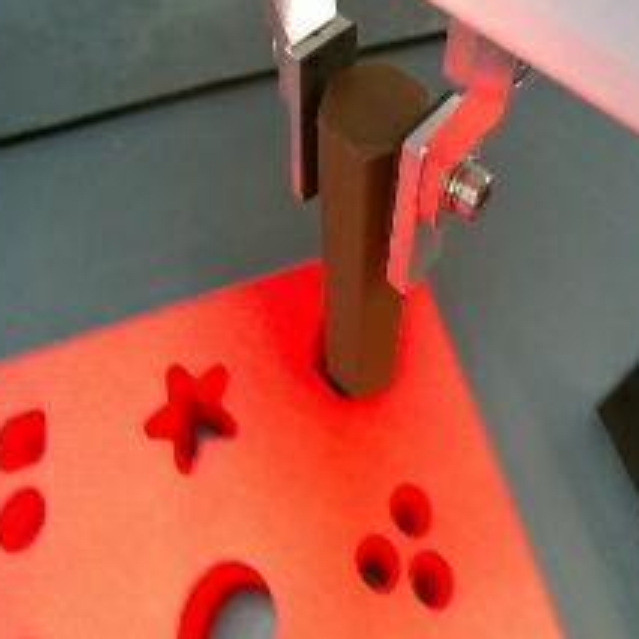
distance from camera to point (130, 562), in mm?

Roughly 176 mm.

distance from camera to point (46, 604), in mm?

Roughly 171 mm.

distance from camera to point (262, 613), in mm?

Roughly 211 mm.

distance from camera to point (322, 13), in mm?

Roughly 129 mm.

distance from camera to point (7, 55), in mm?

Roughly 317 mm.

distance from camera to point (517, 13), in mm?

Roughly 68 mm.

